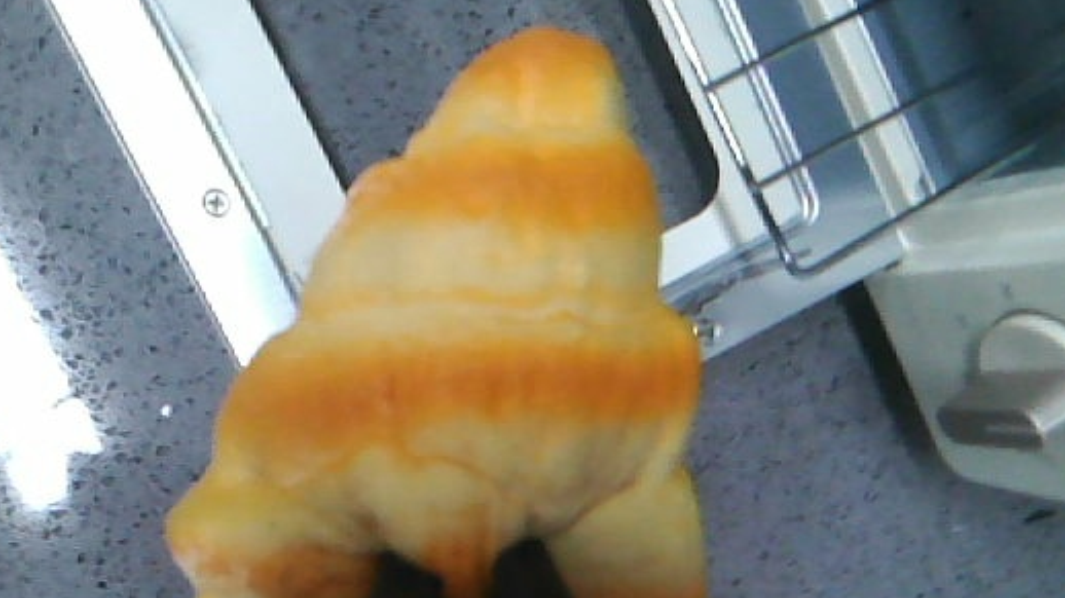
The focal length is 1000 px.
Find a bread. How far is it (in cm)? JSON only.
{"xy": [480, 383], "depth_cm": 10.6}
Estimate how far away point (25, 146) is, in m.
0.25
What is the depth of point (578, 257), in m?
0.11
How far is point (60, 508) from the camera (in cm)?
24.8
